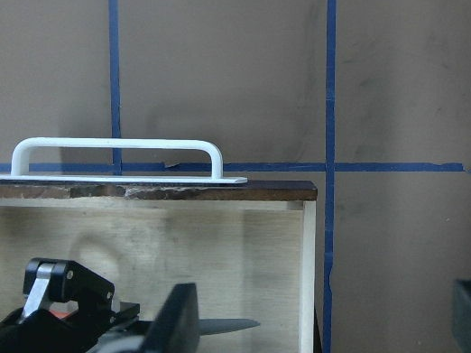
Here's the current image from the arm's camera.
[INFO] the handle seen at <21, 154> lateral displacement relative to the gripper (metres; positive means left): 0.229
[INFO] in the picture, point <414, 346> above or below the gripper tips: below
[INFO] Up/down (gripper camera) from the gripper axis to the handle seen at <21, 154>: up
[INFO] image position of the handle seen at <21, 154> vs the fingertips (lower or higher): higher
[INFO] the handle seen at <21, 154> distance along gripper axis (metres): 0.178
